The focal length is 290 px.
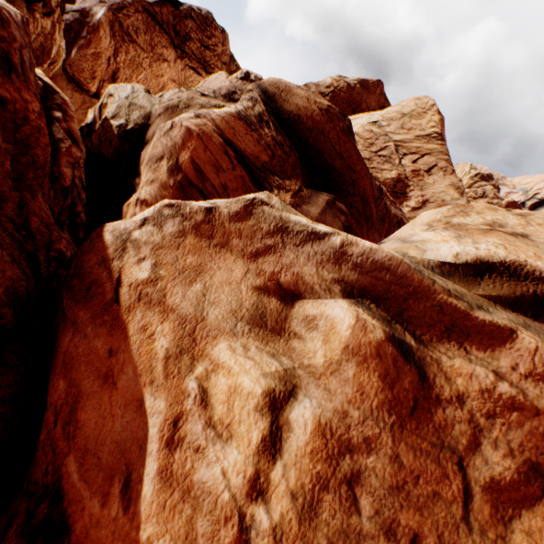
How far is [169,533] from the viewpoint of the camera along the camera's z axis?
12.4 feet

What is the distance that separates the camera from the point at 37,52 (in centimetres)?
1258

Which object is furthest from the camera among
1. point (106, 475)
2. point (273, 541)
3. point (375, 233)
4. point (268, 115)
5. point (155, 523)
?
point (375, 233)

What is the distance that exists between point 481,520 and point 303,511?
6.80ft

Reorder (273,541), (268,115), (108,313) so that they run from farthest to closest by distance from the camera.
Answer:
(268,115) > (108,313) > (273,541)

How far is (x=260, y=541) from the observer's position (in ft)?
11.6

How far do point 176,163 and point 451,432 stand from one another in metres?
8.24

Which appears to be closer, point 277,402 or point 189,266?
point 277,402

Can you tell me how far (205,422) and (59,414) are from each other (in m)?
2.37

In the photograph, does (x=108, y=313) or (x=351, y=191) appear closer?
(x=108, y=313)

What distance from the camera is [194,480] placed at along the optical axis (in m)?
3.87

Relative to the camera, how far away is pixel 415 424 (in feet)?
12.3

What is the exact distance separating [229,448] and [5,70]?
7273 mm

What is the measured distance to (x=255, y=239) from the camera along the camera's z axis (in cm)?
538

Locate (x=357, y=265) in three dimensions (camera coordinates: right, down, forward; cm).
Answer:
(129, -11, 450)

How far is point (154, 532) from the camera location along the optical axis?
3793 mm

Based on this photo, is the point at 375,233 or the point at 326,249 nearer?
the point at 326,249

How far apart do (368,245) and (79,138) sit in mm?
8948

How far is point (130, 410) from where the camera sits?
4.45 meters

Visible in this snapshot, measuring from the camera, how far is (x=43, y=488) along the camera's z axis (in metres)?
4.28

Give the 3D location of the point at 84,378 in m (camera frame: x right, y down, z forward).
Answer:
(-2.99, 1.68, 4.58)

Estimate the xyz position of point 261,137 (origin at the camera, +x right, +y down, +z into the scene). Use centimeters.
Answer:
(-38, -477, 1045)

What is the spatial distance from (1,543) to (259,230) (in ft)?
18.9
